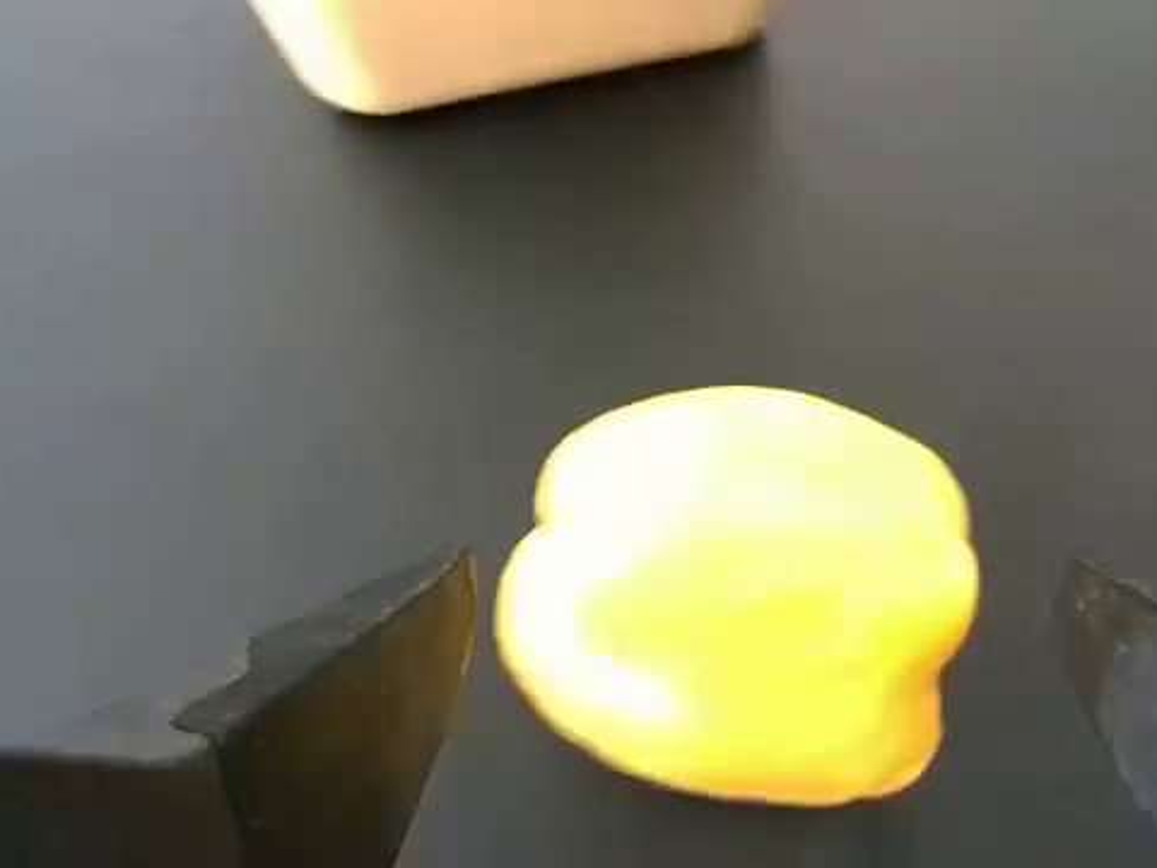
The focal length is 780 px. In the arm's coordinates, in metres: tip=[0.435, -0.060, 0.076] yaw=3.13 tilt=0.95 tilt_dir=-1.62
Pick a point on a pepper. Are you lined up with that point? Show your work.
Pepper: pixel (738, 591)
Where the gripper would land if lowered vertically: (767, 582)
Gap right in the image ≈ -0.004 m
Gap up in the image ≈ -0.001 m
Image right, in the arm's axes = (cos(yaw), sin(yaw)) = (cos(3.13), sin(3.13)) = (-1.000, 0.012)
Image up, in the arm's axes = (-sin(yaw), cos(yaw)) = (-0.012, -1.000)
Move = gap right * image right + gap up * image up = -0.004 * (-1.000, 0.012) + (-0.001) * (-0.012, -1.000) = (0.004, 0.001) m
Goal = tip + move = (0.435, -0.060) + (0.004, 0.001) = (0.439, -0.059) m
Length of the move = sqrt(0.004^2 + 0.001^2) = 0.004 m
Lined up (within 0.02 m)? 0.004 < 0.02, so yes
